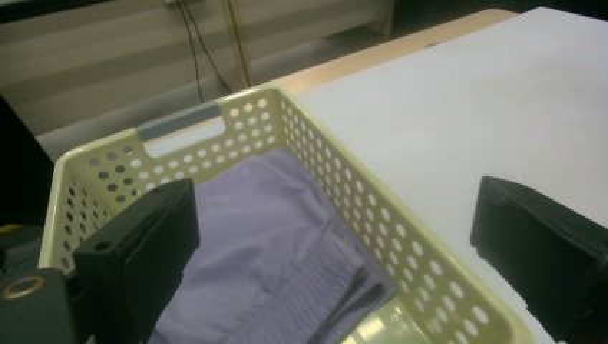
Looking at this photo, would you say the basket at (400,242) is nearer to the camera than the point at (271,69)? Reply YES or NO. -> YES
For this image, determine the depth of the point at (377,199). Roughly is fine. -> about 21 cm
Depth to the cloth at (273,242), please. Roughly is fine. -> about 24 cm
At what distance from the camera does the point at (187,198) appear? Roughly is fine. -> about 9 cm
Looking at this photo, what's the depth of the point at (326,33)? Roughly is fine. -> about 166 cm
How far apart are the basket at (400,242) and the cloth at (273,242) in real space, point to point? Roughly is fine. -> about 9 cm
